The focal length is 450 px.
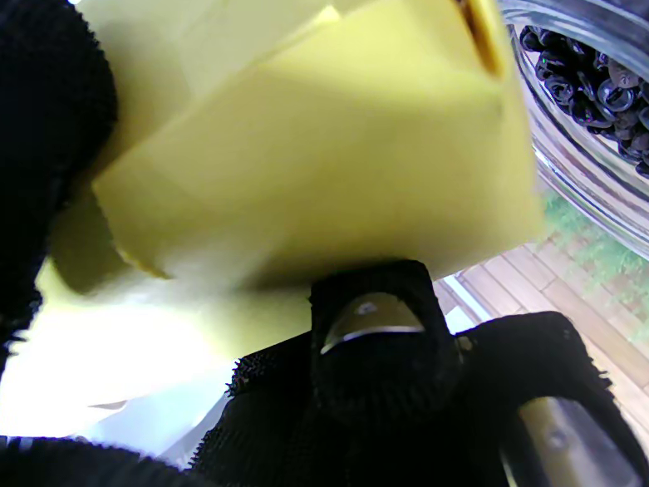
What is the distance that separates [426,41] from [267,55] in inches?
0.89

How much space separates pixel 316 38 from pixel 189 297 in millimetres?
53

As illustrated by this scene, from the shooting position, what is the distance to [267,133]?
69mm

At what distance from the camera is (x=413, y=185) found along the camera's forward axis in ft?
0.259

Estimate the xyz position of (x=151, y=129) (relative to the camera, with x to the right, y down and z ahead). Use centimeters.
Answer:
(-2.6, -1.7, 7.0)

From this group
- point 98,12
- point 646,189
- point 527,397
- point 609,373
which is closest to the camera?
point 527,397

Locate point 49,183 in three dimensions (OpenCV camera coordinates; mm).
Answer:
(-37, -8, 63)

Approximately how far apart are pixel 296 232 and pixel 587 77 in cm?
9.7

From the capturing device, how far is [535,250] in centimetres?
56.4

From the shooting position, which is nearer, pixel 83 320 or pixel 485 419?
pixel 485 419

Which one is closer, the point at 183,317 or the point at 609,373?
the point at 183,317

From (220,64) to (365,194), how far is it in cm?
3.0

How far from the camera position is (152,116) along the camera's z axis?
0.071m

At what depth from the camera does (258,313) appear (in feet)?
0.314

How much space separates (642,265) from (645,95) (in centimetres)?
50.7

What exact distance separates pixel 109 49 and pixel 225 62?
0.089 feet

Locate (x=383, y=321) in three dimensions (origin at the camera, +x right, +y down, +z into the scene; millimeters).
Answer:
(9, 12, 70)

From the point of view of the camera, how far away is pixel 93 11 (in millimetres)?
84

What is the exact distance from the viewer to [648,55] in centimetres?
6.9

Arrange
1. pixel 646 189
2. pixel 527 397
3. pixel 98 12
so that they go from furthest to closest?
pixel 646 189, pixel 98 12, pixel 527 397

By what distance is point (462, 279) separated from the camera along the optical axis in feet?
1.951

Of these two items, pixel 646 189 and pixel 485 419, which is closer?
pixel 485 419

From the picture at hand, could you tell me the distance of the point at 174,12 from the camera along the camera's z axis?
7.3 centimetres
